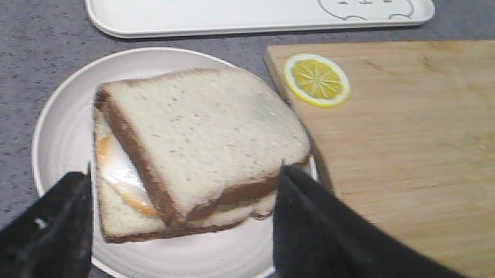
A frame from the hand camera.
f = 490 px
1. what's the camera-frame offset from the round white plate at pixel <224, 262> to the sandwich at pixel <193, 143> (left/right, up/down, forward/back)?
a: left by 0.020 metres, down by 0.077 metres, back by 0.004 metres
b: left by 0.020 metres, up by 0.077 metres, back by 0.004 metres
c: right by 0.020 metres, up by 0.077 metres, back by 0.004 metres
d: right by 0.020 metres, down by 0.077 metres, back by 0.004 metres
b: left by 0.020 metres, up by 0.077 metres, back by 0.004 metres
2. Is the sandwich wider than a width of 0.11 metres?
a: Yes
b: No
a: Yes
